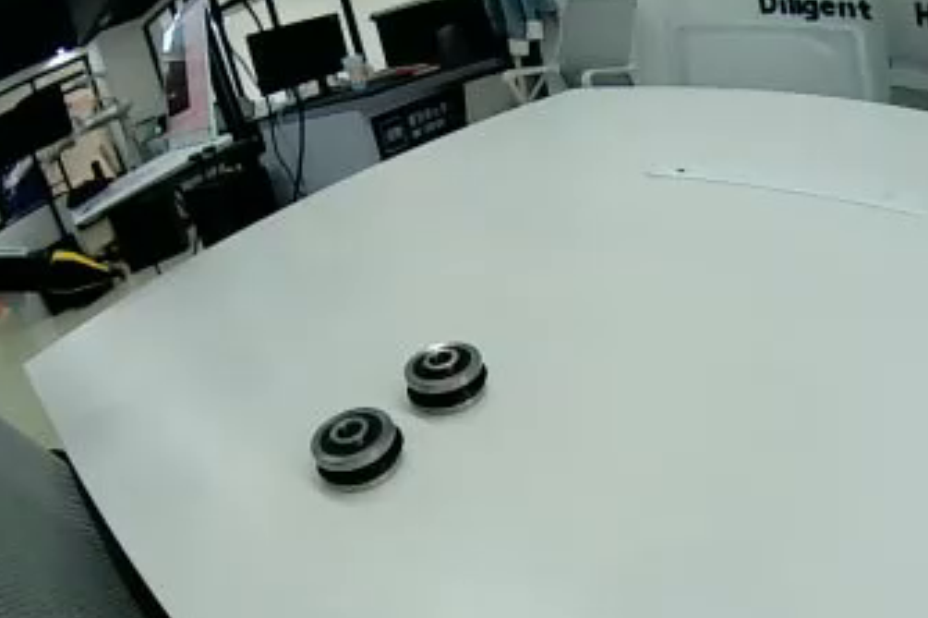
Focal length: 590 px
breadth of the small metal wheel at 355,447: 0.042 m.
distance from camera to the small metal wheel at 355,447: 0.266 m.
